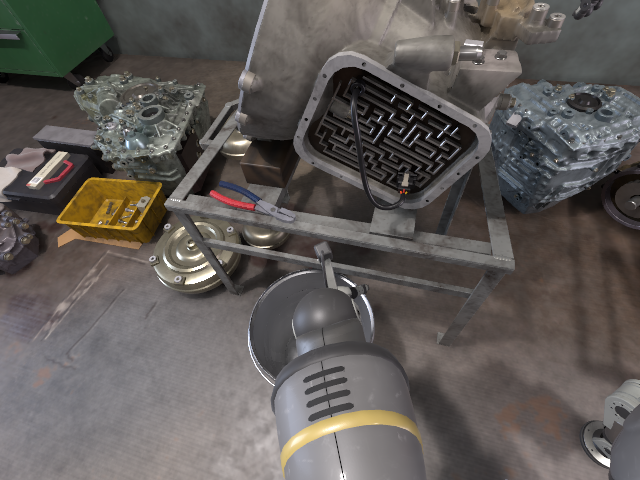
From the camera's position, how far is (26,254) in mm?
1202

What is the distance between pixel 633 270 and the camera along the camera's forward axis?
1.01m

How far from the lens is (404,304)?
3.333 ft

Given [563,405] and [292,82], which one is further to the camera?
[563,405]

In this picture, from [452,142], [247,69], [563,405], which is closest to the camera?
[247,69]

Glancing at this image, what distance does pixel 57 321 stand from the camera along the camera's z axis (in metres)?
1.08

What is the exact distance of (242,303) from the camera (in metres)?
1.06

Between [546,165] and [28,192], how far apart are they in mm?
1750

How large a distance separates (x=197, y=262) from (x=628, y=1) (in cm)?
186.8

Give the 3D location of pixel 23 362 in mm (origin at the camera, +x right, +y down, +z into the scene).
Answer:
(-898, 371, 1014)

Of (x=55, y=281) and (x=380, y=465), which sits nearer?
(x=380, y=465)

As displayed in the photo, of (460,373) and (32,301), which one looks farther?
(32,301)

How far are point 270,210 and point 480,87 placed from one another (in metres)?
0.41

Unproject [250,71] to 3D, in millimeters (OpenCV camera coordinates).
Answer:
(-97, -234, 465)

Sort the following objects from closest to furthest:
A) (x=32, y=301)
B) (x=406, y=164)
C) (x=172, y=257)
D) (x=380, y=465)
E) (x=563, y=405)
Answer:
1. (x=380, y=465)
2. (x=406, y=164)
3. (x=563, y=405)
4. (x=172, y=257)
5. (x=32, y=301)

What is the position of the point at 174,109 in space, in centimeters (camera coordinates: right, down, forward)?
(-54.2, -48.6, 124.7)

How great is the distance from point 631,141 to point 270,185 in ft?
3.04

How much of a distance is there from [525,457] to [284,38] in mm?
991

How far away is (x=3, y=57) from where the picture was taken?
1741 mm

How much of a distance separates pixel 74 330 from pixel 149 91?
89.5cm

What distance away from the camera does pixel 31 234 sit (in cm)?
120.2

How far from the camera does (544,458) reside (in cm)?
77.5

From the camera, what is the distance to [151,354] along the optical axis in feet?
3.26
